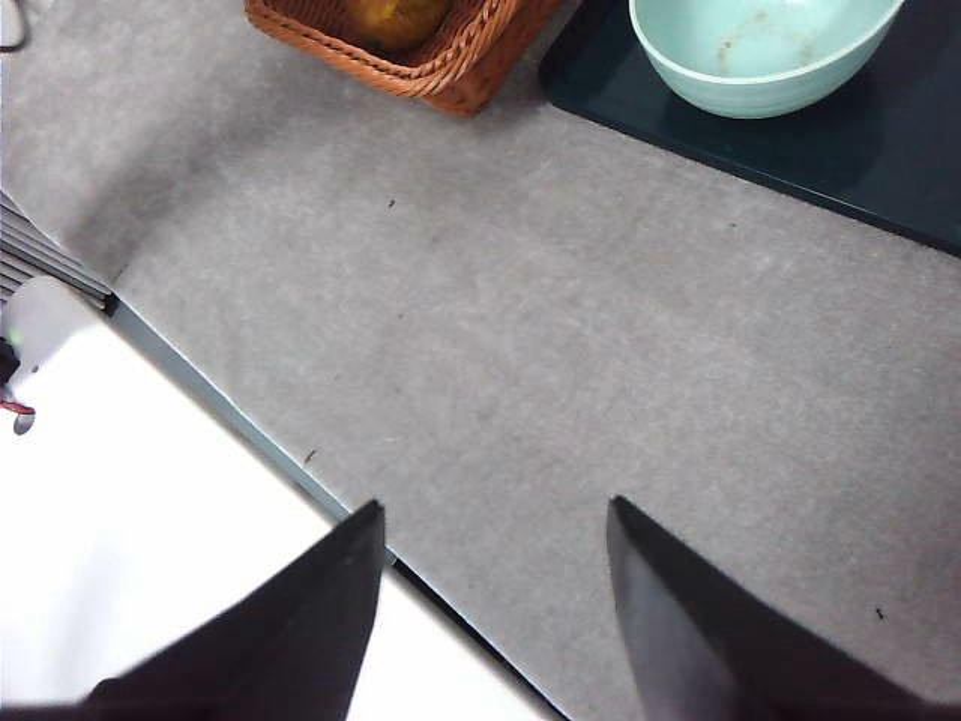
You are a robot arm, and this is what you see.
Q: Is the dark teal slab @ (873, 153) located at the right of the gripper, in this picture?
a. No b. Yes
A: b
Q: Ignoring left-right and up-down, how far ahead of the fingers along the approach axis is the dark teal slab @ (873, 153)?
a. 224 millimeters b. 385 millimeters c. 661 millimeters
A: a
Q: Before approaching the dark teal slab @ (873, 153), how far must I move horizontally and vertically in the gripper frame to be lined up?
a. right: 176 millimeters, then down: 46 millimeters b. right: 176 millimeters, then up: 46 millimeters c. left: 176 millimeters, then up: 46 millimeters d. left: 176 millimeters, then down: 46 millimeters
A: b
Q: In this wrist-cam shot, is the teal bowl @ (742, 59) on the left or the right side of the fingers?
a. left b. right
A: b
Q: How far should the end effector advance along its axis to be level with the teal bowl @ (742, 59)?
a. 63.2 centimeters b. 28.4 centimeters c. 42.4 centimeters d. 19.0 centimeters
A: b
